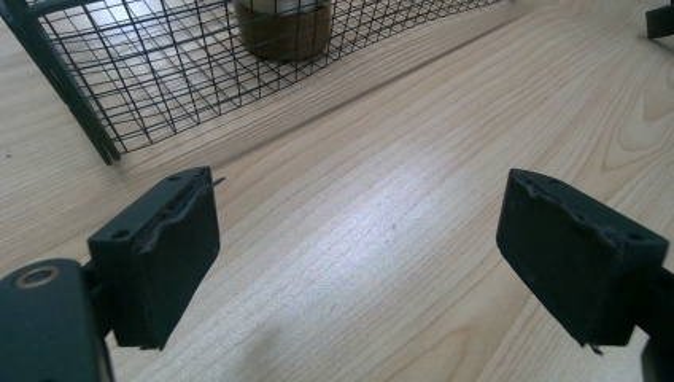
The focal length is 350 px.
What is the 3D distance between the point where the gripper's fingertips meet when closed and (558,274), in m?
0.055

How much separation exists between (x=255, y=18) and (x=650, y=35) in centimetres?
33.3

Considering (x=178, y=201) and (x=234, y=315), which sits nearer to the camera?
(x=178, y=201)

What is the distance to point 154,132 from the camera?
0.642 ft

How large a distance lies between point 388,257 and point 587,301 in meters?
0.097

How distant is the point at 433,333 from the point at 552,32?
0.291m

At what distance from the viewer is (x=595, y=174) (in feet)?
0.666

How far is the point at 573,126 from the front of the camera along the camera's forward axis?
0.226 meters

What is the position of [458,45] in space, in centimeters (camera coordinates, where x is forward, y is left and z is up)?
(27.2, -9.8, 11.5)

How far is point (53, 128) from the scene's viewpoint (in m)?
0.192

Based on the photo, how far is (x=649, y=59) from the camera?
0.283 metres

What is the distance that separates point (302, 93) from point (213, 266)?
0.125 m

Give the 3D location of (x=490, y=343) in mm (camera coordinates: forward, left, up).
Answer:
(143, -65, -64)

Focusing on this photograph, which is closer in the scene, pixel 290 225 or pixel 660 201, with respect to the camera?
pixel 290 225

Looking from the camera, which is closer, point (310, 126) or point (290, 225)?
point (290, 225)

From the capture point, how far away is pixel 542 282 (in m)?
0.083

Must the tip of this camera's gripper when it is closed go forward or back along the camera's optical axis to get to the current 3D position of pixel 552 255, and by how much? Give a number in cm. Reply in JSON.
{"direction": "back", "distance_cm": 3.3}

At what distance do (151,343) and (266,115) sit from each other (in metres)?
0.161

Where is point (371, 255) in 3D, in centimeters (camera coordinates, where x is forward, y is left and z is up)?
(16.2, -1.7, -3.1)

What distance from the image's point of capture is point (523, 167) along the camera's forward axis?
7.94 inches

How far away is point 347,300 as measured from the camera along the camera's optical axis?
0.149 meters

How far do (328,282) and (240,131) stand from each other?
0.104m

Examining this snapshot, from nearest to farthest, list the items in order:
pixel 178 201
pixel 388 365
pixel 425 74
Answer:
pixel 178 201, pixel 388 365, pixel 425 74

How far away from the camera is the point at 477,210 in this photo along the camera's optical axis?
181mm

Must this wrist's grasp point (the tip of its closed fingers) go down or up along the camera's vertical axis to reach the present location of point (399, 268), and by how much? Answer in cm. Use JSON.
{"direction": "down", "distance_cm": 2.9}

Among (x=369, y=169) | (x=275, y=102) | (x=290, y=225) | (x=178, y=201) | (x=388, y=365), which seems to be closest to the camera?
(x=178, y=201)

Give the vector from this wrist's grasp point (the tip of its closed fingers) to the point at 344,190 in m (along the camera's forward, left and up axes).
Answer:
(0.070, 0.006, 0.007)
